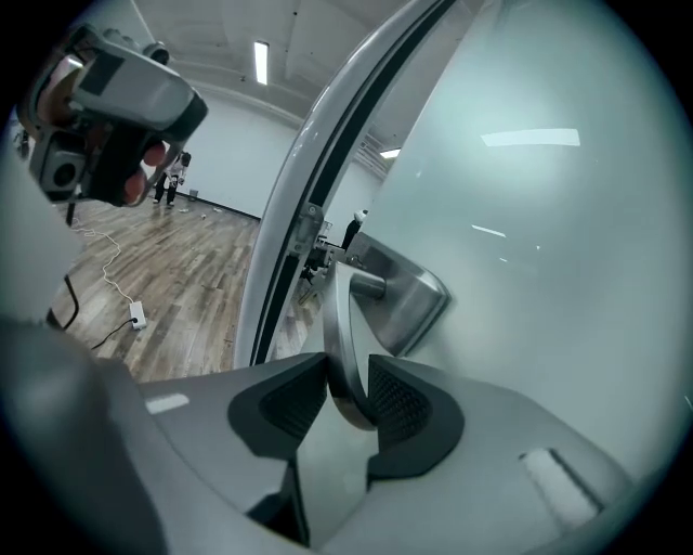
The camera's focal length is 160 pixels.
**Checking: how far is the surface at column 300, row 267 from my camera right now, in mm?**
About 247 millimeters

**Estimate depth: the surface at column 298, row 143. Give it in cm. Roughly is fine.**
About 17 centimeters

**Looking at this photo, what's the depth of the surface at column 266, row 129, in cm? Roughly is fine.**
About 283 centimeters

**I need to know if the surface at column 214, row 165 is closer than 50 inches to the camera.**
No

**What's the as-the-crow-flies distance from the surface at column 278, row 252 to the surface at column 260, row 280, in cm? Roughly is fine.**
About 5 centimeters

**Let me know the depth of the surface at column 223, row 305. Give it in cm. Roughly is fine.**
About 122 centimeters

